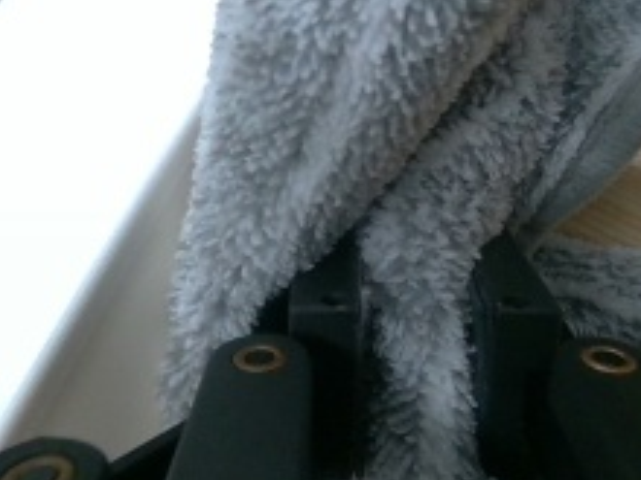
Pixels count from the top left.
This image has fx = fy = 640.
Prompt: Judging from the image, how far is the fluffy grey microfibre cloth at x=403, y=74 from point x=321, y=42, in millimetres? Return JSON.
Response: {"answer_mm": 11}

Prompt: Using depth, how far is point x=4, y=370 from point x=496, y=277, in millimetres? Return JSON.
Response: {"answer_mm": 160}

Prompt: What is the depth value of point x=496, y=277, in millimetres? Return JSON.
Response: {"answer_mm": 81}

Prompt: How far does the camera sit from the fluffy grey microfibre cloth at x=403, y=74, in millimetres? Return JSON.
Response: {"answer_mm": 77}

